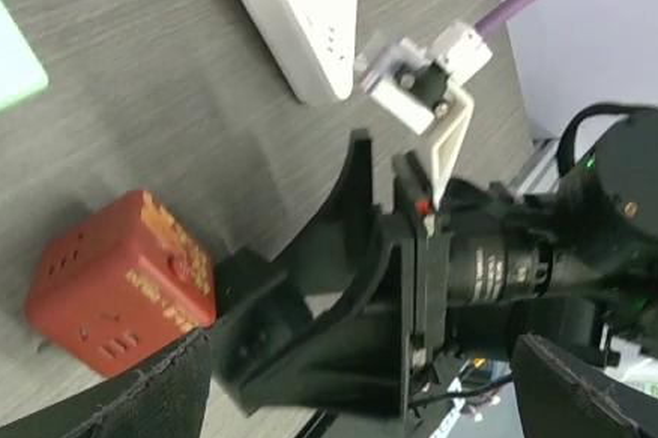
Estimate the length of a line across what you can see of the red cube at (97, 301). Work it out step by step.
Actual span ≈ 7.6 cm
Endpoints: (43, 335), (197, 241)
Apparent span = √((197 - 43)² + (335 - 241)²) = 180 px
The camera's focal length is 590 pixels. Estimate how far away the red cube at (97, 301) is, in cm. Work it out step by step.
Depth = focal length × actual span / apparent span = 590 × 7.6 / 180 = 24.9 cm
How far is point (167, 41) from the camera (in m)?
0.319
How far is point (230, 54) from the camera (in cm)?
35.1
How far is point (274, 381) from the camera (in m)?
0.277
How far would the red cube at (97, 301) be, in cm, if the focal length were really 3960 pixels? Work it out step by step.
Depth = focal length × actual span / apparent span = 3960 × 7.6 / 180 = 167.2 cm
